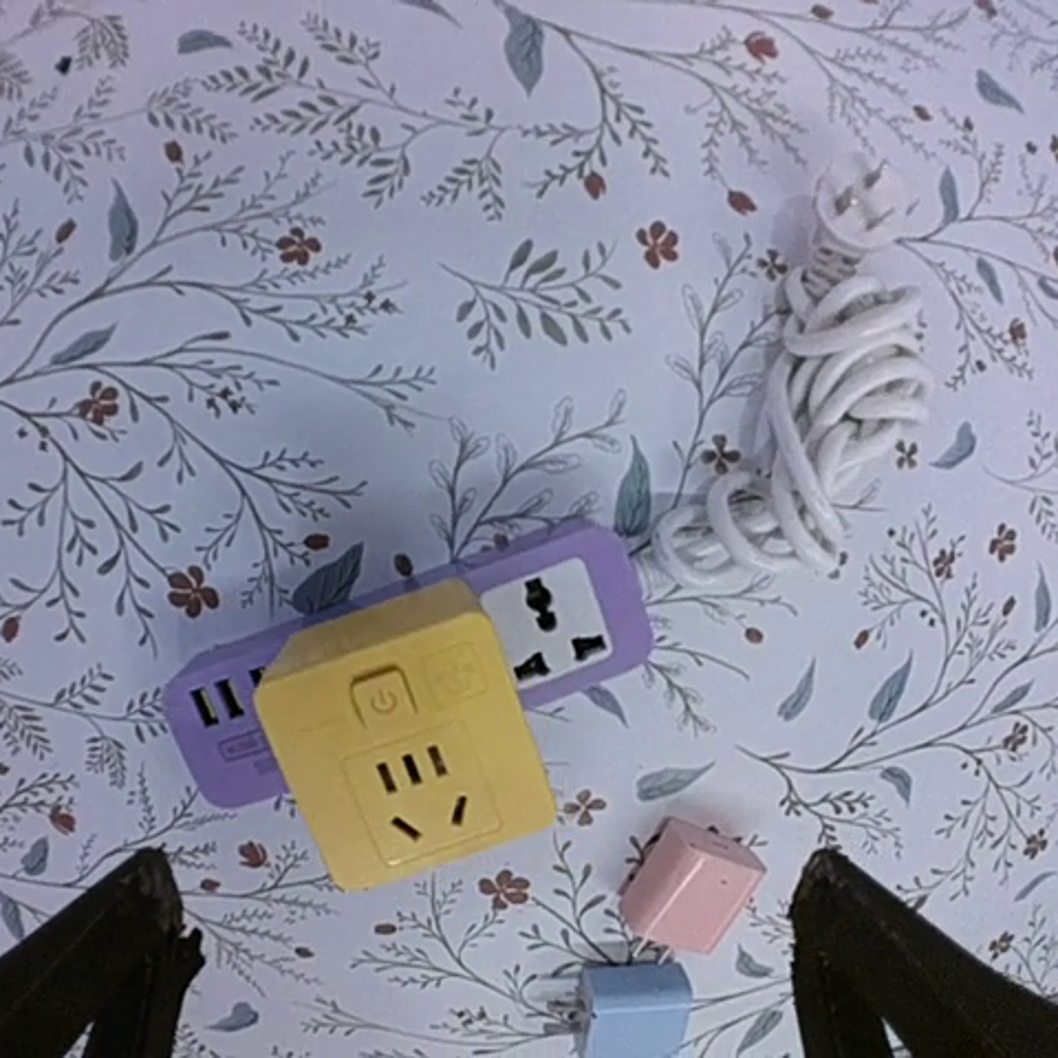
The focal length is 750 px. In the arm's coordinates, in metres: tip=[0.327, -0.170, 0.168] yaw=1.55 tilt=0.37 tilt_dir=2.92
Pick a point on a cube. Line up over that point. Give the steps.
Cube: pixel (408, 752)
Going straight down, the gripper lands at: (460, 722)
Error right in the image: about -0.013 m
Error up in the image: about -0.007 m
Image right, in the arm's axes = (cos(yaw), sin(yaw)) = (cos(1.55), sin(1.55)) = (0.021, 1.000)
Image up, in the arm's axes = (-sin(yaw), cos(yaw)) = (-1.000, 0.021)
Move = error right * image right + error up * image up = -0.013 * (0.021, 1.000) + (-0.007) * (-1.000, 0.021) = (0.007, -0.013) m
Target = tip + move = (0.327, -0.170) + (0.007, -0.013) = (0.334, -0.183) m
Length of the move = sqrt(0.007^2 + (-0.013)^2) = 0.015 m
Lined up already (within 0.02 m)? 0.015 < 0.02, so yes
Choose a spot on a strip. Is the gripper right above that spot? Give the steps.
Strip: pixel (547, 624)
Going straight down, the gripper lands at: (460, 722)
Error right in the image: about 0.030 m
Error up in the image: about 0.011 m
Image right, in the arm's axes = (cos(yaw), sin(yaw)) = (cos(1.55), sin(1.55)) = (0.021, 1.000)
Image up, in the arm's axes = (-sin(yaw), cos(yaw)) = (-1.000, 0.021)
Move = error right * image right + error up * image up = 0.030 * (0.021, 1.000) + 0.011 * (-1.000, 0.021) = (-0.010, 0.030) m
Target = tip + move = (0.327, -0.170) + (-0.010, 0.030) = (0.317, -0.140) m
Length of the move = sqrt((-0.010)^2 + 0.030^2) = 0.032 m
Lined up (within 0.02 m)? 0.032 >= 0.02, so no
